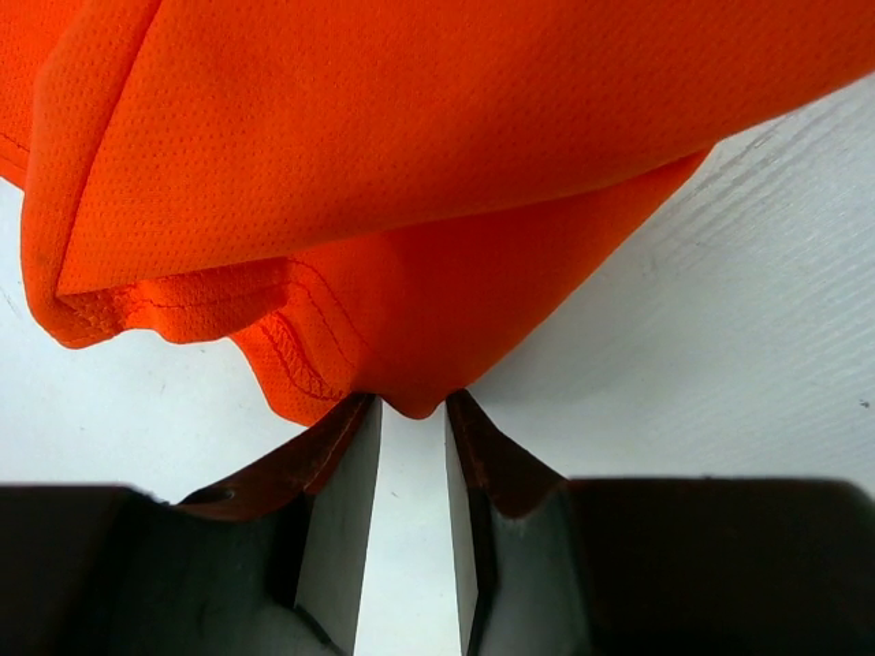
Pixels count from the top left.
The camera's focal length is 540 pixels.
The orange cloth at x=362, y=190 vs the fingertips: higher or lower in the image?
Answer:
Higher.
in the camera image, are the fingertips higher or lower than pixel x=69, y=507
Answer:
Higher.
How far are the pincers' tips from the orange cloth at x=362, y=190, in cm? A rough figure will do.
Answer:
8cm.
